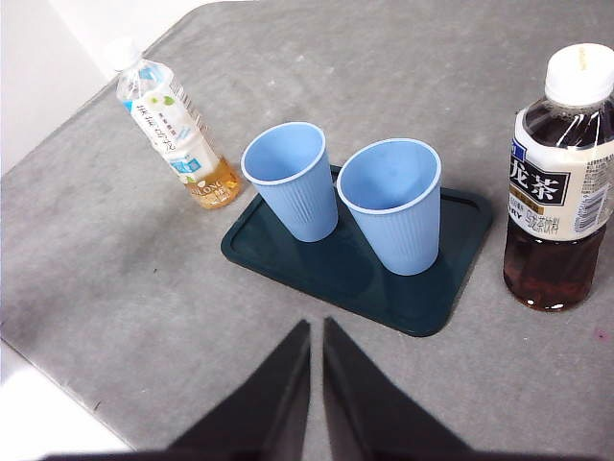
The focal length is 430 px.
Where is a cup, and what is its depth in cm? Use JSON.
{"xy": [389, 181], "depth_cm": 39.5}
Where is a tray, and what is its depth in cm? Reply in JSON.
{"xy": [338, 269], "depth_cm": 43.5}
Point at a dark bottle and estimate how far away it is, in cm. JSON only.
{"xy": [561, 165], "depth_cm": 23.4}
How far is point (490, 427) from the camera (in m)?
0.314
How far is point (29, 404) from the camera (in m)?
0.450
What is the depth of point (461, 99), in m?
0.538
